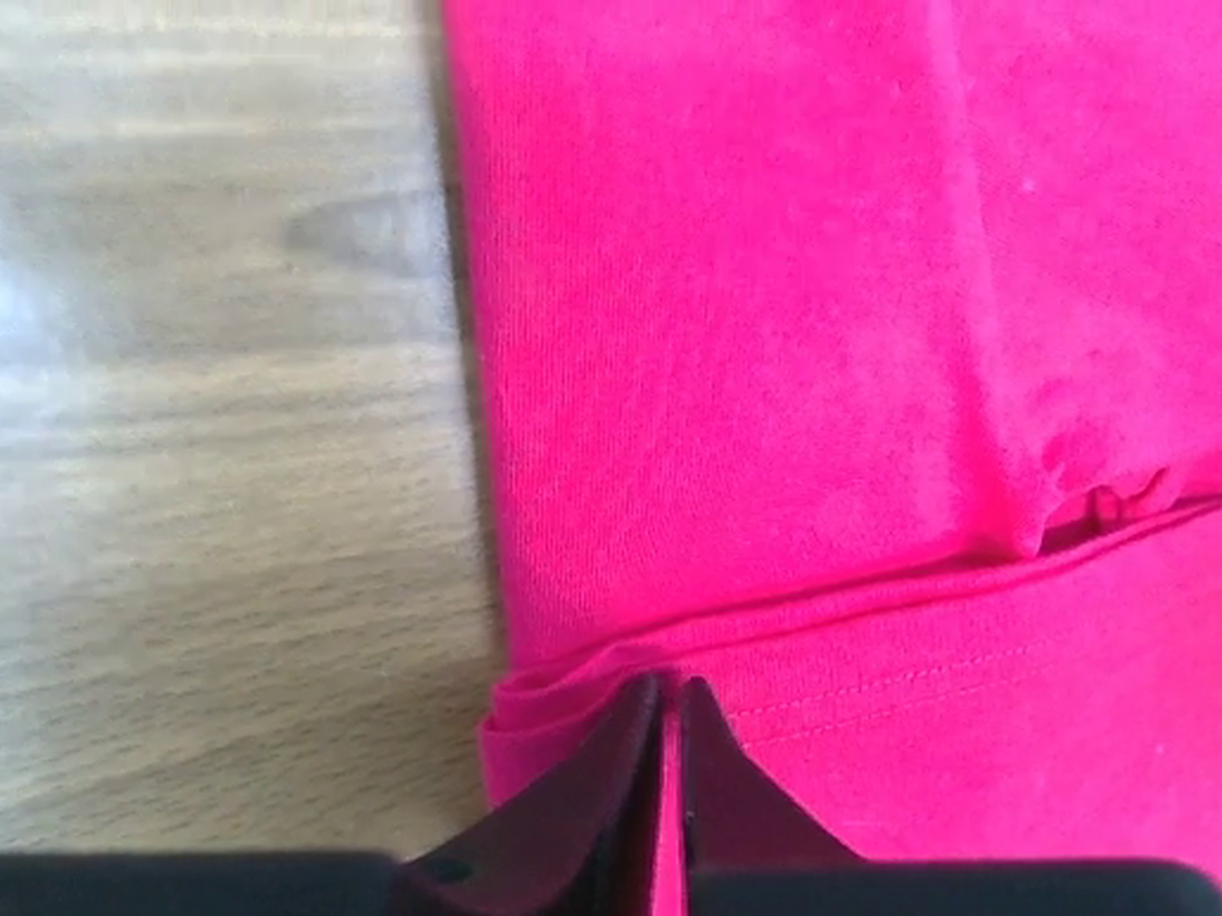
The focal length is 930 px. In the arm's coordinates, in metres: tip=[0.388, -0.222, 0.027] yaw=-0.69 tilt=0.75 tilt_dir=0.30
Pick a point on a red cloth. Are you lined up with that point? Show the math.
Red cloth: at (950, 350)
Going straight down, the gripper lands at: (661, 693)
Error right in the image ≈ 0.053 m
Error up in the image ≈ 0.053 m
Image right, in the arm's axes = (cos(yaw), sin(yaw)) = (cos(-0.69), sin(-0.69)) = (0.771, -0.637)
Image up, in the arm's axes = (-sin(yaw), cos(yaw)) = (0.637, 0.771)
Move = error right × image right + error up × image up = 0.053 × (0.771, -0.637) + 0.053 × (0.637, 0.771) = (0.075, 0.007) m
Target = tip + move = (0.388, -0.222) + (0.075, 0.007) = (0.463, -0.215) m
Distance to move = √(0.075² + 0.007²) = 0.075 m
Lined up (within 0.02 m)? 0.075 ≥ 0.02, so no
